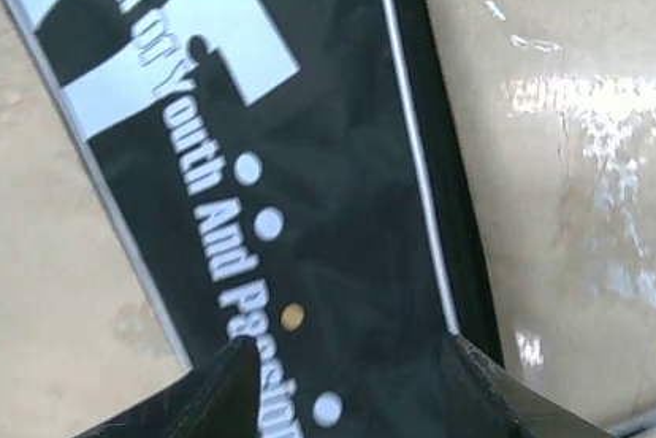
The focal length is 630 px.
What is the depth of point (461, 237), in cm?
21.7
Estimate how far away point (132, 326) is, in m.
0.305
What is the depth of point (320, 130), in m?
0.238
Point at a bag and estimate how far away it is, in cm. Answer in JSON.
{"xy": [230, 40], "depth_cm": 24.6}
